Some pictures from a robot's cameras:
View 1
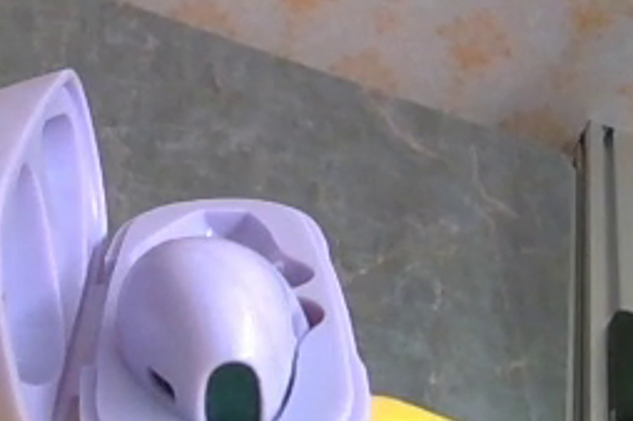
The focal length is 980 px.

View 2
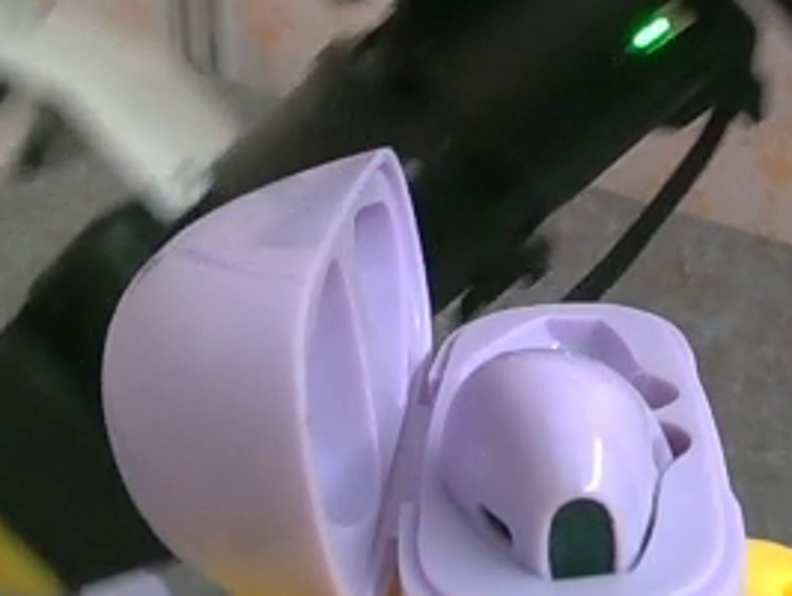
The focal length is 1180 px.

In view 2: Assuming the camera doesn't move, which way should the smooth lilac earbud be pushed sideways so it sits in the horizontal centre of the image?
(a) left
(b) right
a
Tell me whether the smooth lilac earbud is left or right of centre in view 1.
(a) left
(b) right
a
